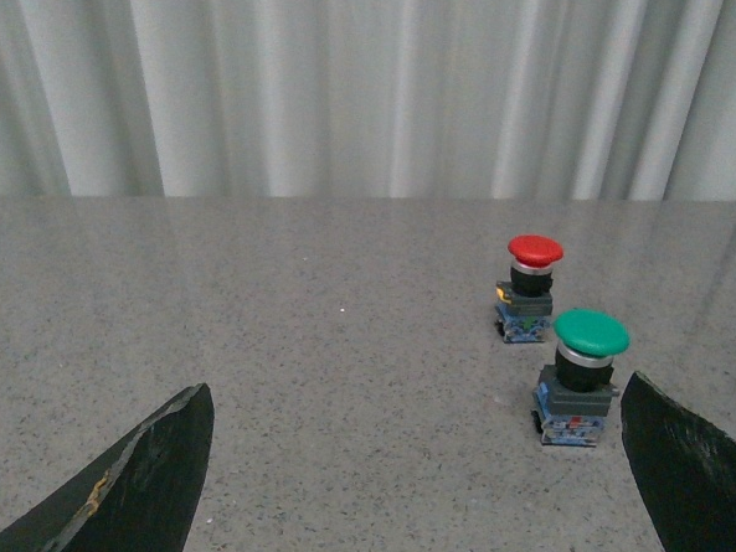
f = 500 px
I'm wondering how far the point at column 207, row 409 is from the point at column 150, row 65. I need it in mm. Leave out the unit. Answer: 595
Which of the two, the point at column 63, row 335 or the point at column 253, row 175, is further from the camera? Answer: point at column 253, row 175
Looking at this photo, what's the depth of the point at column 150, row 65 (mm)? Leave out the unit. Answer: 576
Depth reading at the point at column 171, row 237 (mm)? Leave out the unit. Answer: 544
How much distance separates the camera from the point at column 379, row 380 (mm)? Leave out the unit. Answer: 335
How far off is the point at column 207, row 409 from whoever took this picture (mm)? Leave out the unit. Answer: 95
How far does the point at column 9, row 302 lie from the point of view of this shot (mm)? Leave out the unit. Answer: 418
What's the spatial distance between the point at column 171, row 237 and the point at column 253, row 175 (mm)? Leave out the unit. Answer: 163
